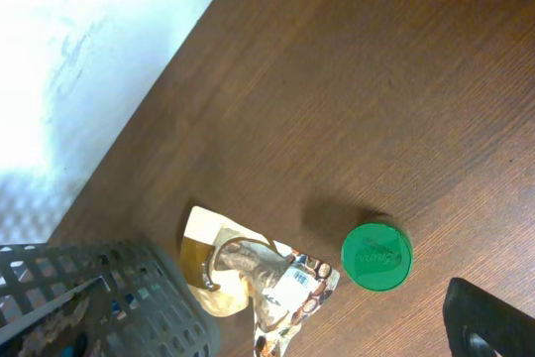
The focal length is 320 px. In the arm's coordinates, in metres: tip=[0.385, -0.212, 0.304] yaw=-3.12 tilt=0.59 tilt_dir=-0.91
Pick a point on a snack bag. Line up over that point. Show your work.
Snack bag: at (238, 266)
Where the gripper would land: (370, 221)
Offset right in the picture ≈ -0.172 m
Offset up in the picture ≈ -0.068 m
Picture right, in the arm's axes = (cos(yaw), sin(yaw)) = (cos(-3.12), sin(-3.12)) = (-1.000, -0.022)
Picture up, in the arm's axes = (-sin(yaw), cos(yaw)) = (0.022, -1.000)
Move = offset right × picture right + offset up × picture up = -0.172 × (-1.000, -0.022) + (-0.068) × (0.022, -1.000) = (0.171, 0.072) m
Goal = tip + move = (0.385, -0.212) + (0.171, 0.072) = (0.556, -0.140) m
Length of the move = √(0.171² + 0.072²) = 0.186 m
Lined up before the move (within 0.02 m)? 0.186 ≥ 0.02, so no
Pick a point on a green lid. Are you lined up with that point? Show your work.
Green lid: at (376, 253)
Where the gripper would land: (370, 221)
Offset right in the picture ≈ 0.006 m
Offset up in the picture ≈ -0.029 m
Picture right, in the arm's axes = (cos(yaw), sin(yaw)) = (cos(-3.12), sin(-3.12)) = (-1.000, -0.022)
Picture up, in the arm's axes = (-sin(yaw), cos(yaw)) = (0.022, -1.000)
Move = offset right × picture right + offset up × picture up = 0.006 × (-1.000, -0.022) + (-0.029) × (0.022, -1.000) = (-0.007, 0.029) m
Goal = tip + move = (0.385, -0.212) + (-0.007, 0.029) = (0.378, -0.183) m
Length of the move = √((-0.007)² + 0.029²) = 0.030 m
Lined up (within 0.02 m)? 0.030 ≥ 0.02, so no
